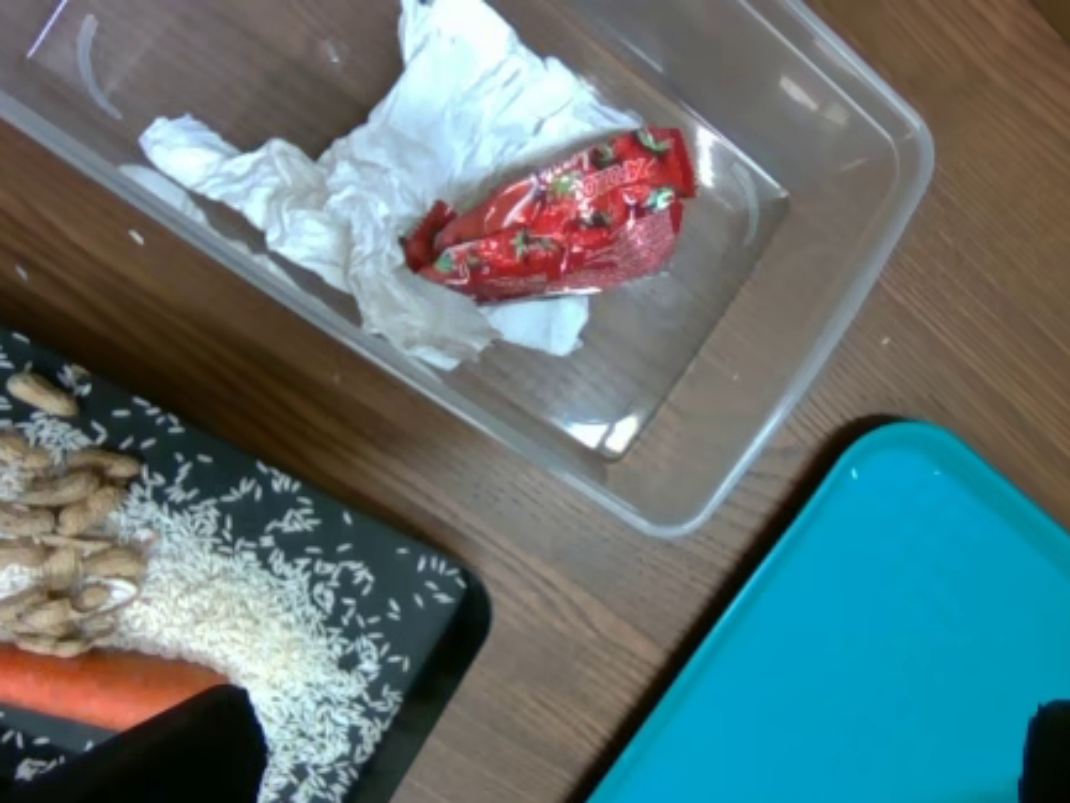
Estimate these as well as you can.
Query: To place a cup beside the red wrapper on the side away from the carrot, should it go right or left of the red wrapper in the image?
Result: right
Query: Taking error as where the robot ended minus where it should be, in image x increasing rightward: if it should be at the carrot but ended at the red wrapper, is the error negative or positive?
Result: positive
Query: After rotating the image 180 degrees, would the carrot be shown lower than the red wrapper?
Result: no
